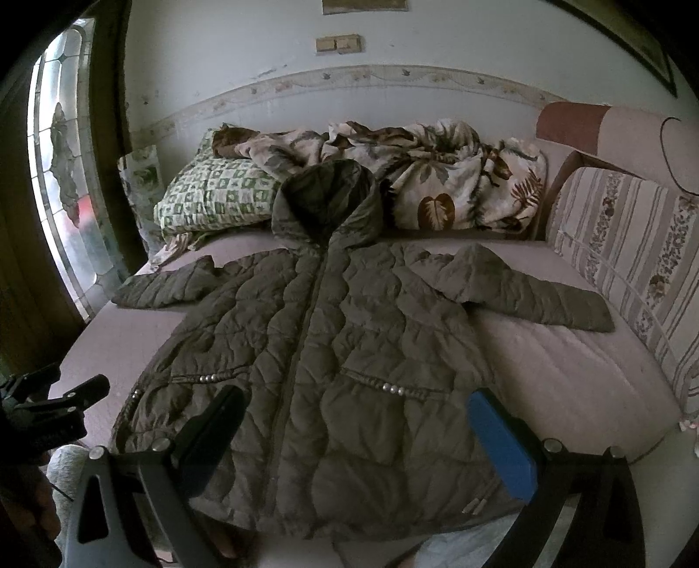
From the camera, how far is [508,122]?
2.411 ft

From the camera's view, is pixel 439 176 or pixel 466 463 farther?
pixel 439 176

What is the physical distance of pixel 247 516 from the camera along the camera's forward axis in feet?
0.621

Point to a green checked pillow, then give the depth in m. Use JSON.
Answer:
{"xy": [214, 197], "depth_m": 0.686}

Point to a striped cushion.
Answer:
[629,262]

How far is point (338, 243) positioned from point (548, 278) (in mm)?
546

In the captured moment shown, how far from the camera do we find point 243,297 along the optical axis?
48.6cm

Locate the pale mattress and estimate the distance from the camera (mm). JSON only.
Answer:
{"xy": [568, 376], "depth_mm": 326}

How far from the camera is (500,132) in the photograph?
764mm

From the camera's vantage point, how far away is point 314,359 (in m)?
0.357

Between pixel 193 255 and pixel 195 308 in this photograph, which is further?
pixel 193 255

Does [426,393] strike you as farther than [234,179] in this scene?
No

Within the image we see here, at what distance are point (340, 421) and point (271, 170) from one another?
2.248 ft

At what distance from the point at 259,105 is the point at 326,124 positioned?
29.3 cm

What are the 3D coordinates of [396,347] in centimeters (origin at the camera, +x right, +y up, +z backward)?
(5.8, -5.5, -36.8)

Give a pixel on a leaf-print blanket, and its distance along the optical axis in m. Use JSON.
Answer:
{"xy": [446, 184], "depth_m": 0.692}

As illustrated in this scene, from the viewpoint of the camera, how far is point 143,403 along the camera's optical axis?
0.276m

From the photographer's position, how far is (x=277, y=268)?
1.869 ft

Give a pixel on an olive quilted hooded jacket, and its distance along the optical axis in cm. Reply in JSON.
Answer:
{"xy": [332, 350], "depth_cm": 37.2}

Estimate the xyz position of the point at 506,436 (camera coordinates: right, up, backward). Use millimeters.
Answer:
(52, -44, -74)

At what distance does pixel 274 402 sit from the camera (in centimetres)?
30.0

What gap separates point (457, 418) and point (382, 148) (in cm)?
76.2
